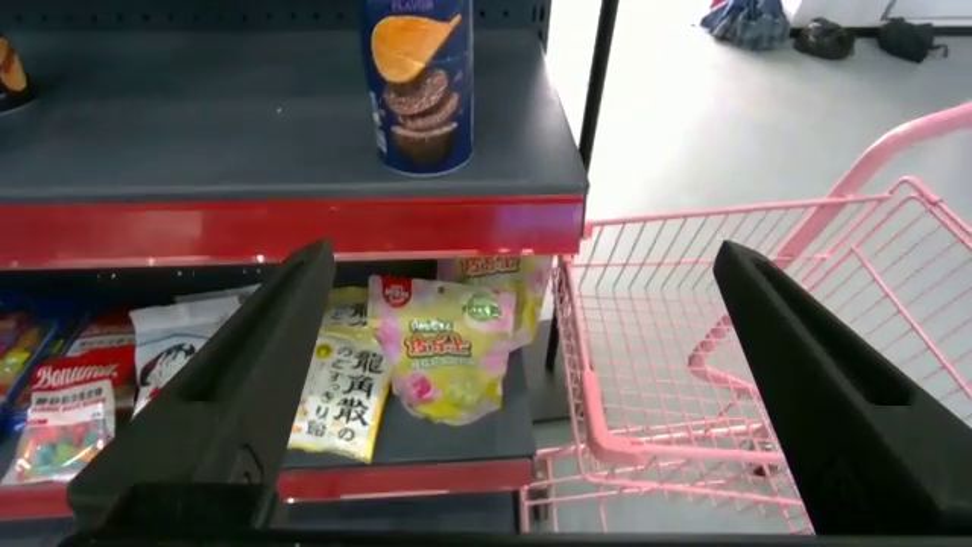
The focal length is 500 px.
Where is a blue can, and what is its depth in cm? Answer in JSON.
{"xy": [416, 31], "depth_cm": 25.9}
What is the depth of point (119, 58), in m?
0.468
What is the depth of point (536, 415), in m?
1.168
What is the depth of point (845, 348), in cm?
8.8
